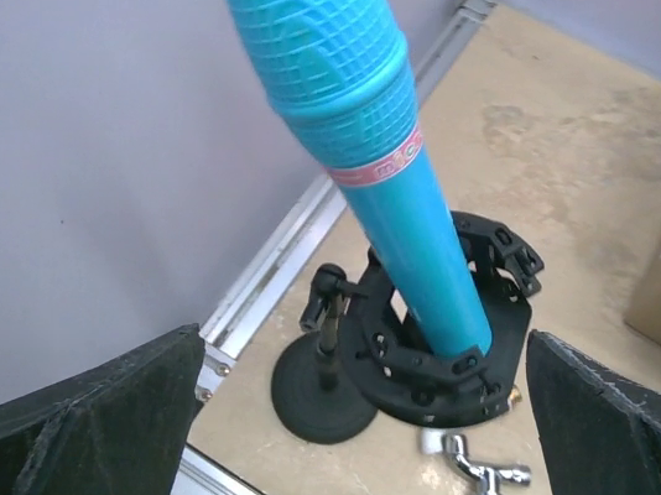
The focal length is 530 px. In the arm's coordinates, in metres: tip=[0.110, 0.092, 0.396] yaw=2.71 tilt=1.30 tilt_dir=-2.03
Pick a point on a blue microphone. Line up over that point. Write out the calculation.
Blue microphone: pixel (322, 38)
Spot straight below the gripper: (347, 460)
Error right in the picture ≈ -0.015 m
Error up in the picture ≈ 0.066 m
Picture right, in the arm's axes = (cos(yaw), sin(yaw)) = (cos(2.71), sin(2.71)) = (-0.908, 0.418)
Picture up, in the arm's axes = (-sin(yaw), cos(yaw)) = (-0.418, -0.908)
Move = error right * picture right + error up * picture up = -0.015 * (-0.908, 0.418) + 0.066 * (-0.418, -0.908) = (-0.014, -0.066) m
New position = tip + move = (0.110, 0.092) + (-0.014, -0.066) = (0.096, 0.026) m
Distance to move = sqrt((-0.014)^2 + (-0.066)^2) = 0.067 m
Already lined up (within 0.02 m)? 0.067 >= 0.02, so no
